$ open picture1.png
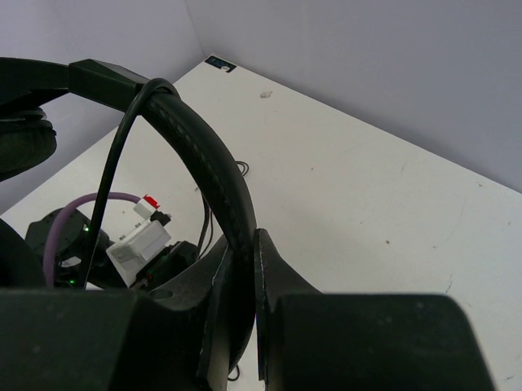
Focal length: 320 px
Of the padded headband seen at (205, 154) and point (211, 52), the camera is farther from point (211, 52).
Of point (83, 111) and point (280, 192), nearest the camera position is point (280, 192).
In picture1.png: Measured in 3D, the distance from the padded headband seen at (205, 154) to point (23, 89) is 6.7 cm.
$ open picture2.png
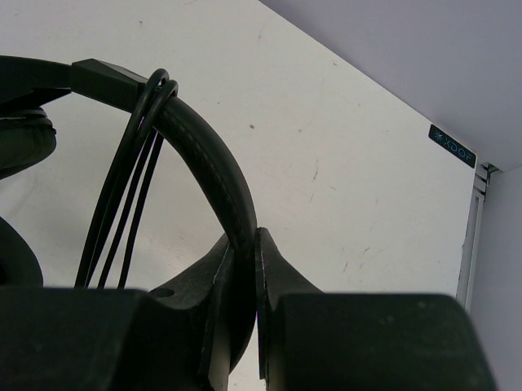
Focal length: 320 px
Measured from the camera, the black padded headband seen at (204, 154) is 10.5 cm away.
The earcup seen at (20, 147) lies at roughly 12.0 cm from the camera.
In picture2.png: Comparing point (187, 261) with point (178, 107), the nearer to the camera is point (178, 107).
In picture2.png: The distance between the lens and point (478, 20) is 42.3 cm.
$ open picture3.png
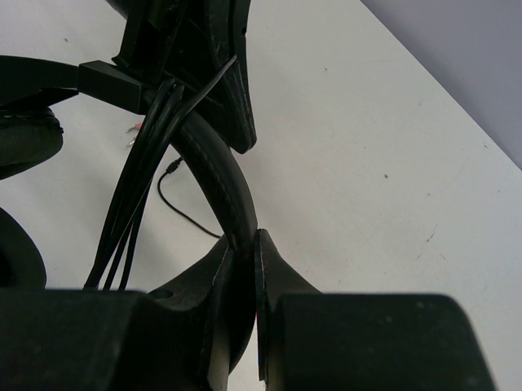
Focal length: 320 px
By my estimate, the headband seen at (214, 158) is 10.9 cm from the camera.
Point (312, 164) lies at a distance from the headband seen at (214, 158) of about 38.6 cm.
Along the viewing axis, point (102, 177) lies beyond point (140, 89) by 31.9 cm.
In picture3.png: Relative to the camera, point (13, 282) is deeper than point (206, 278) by 6.4 cm.
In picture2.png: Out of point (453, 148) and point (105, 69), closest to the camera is point (105, 69).
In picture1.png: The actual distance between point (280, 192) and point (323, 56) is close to 30.3 cm.
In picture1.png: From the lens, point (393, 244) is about 54.0 cm away.
